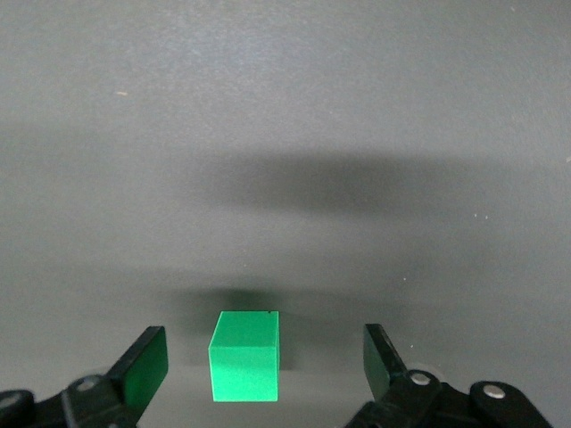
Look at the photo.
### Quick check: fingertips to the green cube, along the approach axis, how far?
roughly 0.8cm

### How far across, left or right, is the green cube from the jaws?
1.1cm to the left

